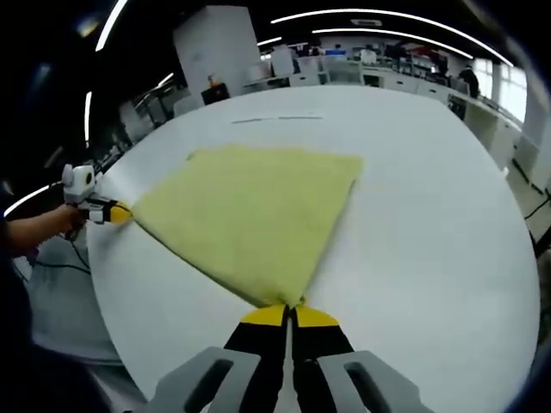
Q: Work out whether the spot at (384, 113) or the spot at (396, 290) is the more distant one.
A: the spot at (384, 113)
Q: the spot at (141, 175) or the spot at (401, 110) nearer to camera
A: the spot at (401, 110)
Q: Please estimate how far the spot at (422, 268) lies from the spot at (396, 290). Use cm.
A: 3.3 centimeters
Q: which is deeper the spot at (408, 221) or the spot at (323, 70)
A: the spot at (323, 70)
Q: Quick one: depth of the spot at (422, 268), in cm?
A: 12.3 centimeters
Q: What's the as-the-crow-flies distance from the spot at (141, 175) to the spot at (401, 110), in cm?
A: 79.4 centimeters
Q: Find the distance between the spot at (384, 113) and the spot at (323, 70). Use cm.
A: 205.6 centimeters
